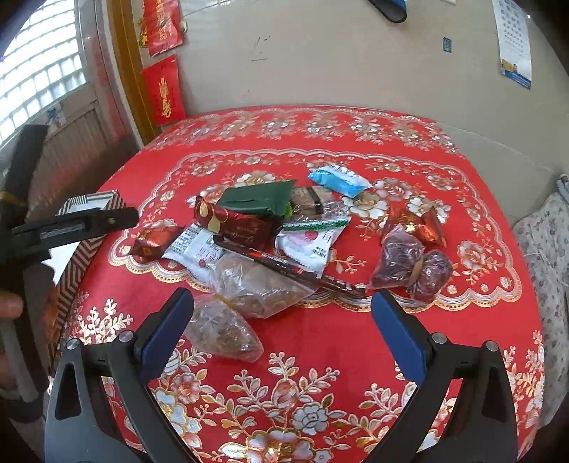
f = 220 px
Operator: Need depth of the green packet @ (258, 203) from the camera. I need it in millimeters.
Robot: It's 213 mm away.
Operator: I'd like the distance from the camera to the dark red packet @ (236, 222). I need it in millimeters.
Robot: It's 213 mm away.
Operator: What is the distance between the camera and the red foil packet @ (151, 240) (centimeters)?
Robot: Estimated at 22.1 cm.
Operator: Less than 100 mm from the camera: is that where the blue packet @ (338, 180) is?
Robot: no
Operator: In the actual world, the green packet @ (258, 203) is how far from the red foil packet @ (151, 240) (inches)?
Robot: approx 5.2 in
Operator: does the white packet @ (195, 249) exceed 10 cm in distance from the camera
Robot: yes
